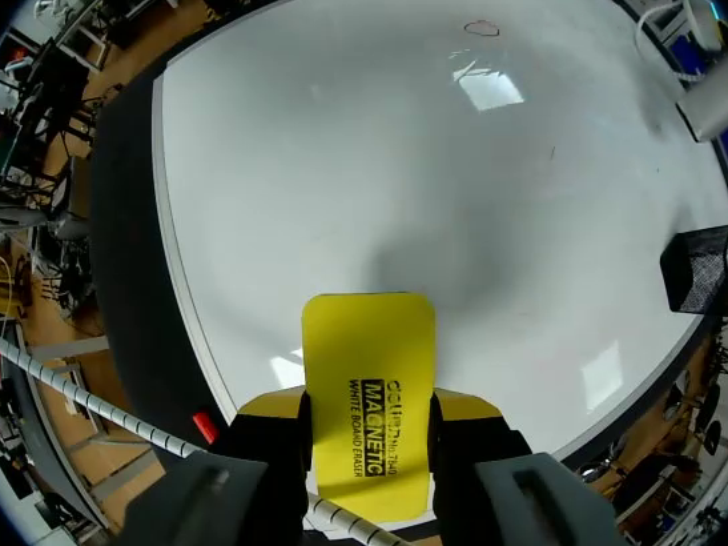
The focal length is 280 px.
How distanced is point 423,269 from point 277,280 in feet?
0.342

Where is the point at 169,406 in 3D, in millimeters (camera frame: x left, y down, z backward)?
(195, 134, -207)

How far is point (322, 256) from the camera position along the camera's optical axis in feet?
0.639

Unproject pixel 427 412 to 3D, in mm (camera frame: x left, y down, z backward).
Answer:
(-22, 50, -89)

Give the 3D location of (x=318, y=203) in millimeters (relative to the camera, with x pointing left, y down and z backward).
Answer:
(33, -50, -196)

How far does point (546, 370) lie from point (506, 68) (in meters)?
0.273

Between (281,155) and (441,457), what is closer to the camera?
(441,457)

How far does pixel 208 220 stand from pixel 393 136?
0.532ft

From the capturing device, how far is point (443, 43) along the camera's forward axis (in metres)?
0.193

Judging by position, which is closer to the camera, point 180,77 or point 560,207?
point 560,207

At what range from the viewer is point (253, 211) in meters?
0.200

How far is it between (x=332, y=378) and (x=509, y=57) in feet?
1.008

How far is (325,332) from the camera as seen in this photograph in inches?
3.66

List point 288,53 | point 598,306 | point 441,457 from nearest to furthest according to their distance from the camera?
point 441,457 → point 598,306 → point 288,53

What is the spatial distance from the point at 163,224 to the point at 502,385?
31.8cm

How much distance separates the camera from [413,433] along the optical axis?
3.48 inches

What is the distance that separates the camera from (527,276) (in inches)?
7.22

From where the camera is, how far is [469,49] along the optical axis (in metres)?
0.191

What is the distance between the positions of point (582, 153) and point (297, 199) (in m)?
0.254

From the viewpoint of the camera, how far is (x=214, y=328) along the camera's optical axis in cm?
20.0

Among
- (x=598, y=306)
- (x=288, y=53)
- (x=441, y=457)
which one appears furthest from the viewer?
(x=288, y=53)

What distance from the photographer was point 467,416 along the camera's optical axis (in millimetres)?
76
